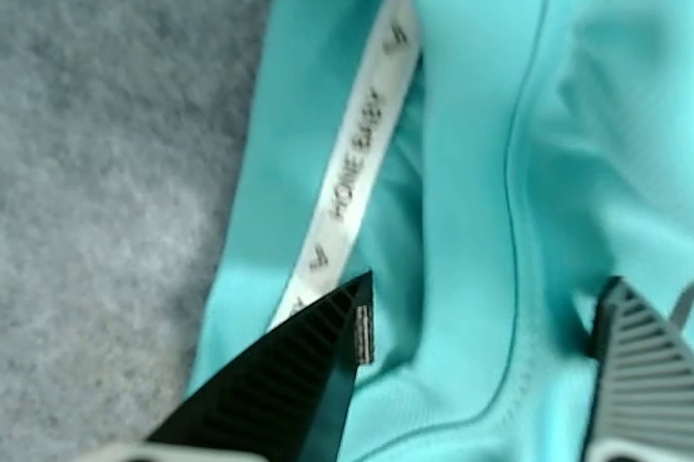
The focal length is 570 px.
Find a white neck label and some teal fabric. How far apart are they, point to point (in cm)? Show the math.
White neck label: at (392, 49), depth ≈ 10.7 cm
Teal fabric: at (601, 124), depth ≈ 11.0 cm
Difference across the image ≈ 4.2 cm
Depth difference = 11.0 − 10.7 = 0.3 cm
Straight-line distance = √(difference across the image² + depth difference²) = √(4.2² + 0.3²) = 4.2 cm
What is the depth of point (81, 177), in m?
0.121
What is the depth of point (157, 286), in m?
0.132
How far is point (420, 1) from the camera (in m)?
0.101
